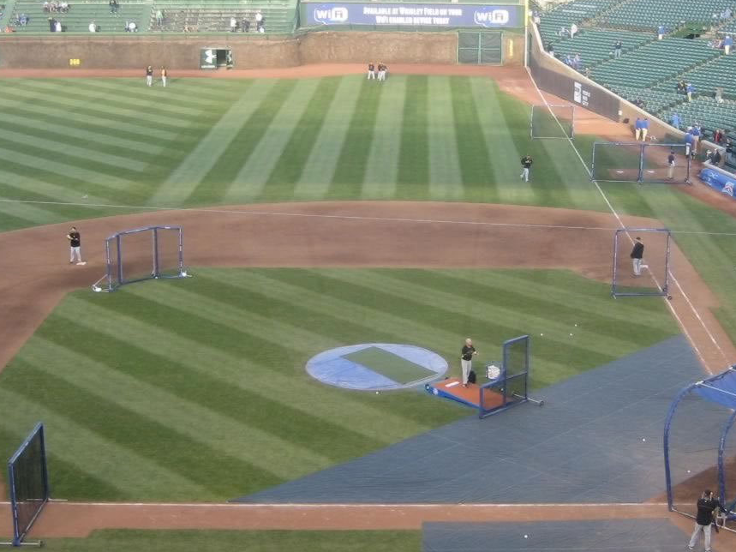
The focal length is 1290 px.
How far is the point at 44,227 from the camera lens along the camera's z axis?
1557 inches

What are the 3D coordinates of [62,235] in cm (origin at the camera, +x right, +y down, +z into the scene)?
(-903, -122, 3866)

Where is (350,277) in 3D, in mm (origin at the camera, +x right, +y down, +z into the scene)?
(-450, 29, 34492)

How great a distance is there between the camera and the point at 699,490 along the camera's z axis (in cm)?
2192

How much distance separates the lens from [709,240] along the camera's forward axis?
127ft

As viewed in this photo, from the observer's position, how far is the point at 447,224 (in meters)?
40.3

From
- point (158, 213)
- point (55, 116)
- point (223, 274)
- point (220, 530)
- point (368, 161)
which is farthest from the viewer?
point (55, 116)

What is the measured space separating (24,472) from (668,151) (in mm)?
34833

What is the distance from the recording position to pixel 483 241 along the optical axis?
125 ft

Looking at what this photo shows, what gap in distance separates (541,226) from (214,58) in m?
37.1

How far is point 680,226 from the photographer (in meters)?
40.2

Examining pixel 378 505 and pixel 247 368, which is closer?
pixel 378 505

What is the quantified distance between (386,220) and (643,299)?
34.1 feet

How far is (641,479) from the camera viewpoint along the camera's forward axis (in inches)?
881

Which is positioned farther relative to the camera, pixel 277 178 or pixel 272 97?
pixel 272 97

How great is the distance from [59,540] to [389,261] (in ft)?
55.8

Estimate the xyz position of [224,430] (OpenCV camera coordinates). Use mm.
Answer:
(-2666, 2868, 24276)

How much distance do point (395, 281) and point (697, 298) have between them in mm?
7835

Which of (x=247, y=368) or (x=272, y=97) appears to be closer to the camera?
(x=247, y=368)

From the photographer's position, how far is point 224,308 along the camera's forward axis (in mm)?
31615

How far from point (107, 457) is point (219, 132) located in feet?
108

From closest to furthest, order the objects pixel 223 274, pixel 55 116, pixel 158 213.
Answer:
pixel 223 274
pixel 158 213
pixel 55 116

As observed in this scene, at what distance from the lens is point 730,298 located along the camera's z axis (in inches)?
1291
